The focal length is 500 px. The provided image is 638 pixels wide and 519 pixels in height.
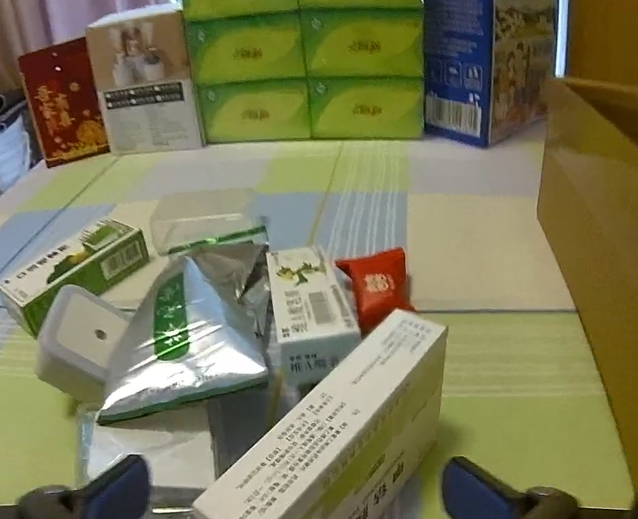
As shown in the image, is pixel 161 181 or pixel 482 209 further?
pixel 161 181

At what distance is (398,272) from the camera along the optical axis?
0.33 meters

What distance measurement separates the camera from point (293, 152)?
573 mm

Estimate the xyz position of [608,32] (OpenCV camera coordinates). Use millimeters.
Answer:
(417, -348, 599)

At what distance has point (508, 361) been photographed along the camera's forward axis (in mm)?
280

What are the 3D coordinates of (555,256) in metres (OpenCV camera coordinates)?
(0.183, -0.008, 0.364)

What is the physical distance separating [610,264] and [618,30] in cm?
55.7

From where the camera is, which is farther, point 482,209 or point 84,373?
point 482,209

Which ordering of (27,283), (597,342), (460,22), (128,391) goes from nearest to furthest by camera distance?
1. (128,391)
2. (597,342)
3. (27,283)
4. (460,22)

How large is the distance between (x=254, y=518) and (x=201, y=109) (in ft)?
1.79

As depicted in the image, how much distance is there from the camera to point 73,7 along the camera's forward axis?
1.32 m

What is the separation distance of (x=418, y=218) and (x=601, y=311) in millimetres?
189

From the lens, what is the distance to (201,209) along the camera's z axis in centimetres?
46.0

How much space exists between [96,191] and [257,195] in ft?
0.65

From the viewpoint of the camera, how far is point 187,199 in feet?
1.49

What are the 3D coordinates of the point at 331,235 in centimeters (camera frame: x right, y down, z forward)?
(1.0, -1.9, 41.0)

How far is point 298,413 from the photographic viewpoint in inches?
6.51

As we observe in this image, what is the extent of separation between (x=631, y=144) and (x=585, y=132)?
74 mm

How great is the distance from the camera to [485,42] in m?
0.50

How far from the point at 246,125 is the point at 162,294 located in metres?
0.38

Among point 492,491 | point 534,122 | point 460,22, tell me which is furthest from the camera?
point 534,122

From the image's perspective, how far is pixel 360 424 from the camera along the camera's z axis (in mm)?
160

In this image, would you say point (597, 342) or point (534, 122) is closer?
point (597, 342)
